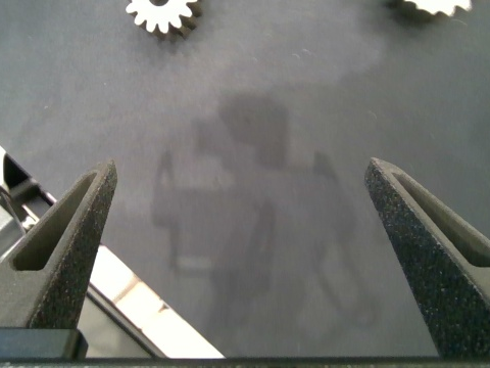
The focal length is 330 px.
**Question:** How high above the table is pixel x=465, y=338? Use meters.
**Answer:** Approximately 0.146 metres

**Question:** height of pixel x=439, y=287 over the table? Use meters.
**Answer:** Approximately 0.136 metres

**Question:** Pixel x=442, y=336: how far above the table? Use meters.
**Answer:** Approximately 0.138 metres

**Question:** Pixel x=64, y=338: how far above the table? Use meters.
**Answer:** Approximately 0.170 metres

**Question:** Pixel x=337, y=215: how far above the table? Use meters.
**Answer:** Approximately 0.000 metres

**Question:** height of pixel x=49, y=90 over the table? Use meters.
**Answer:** Approximately 0.000 metres

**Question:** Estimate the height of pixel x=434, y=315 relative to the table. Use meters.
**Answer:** Approximately 0.135 metres

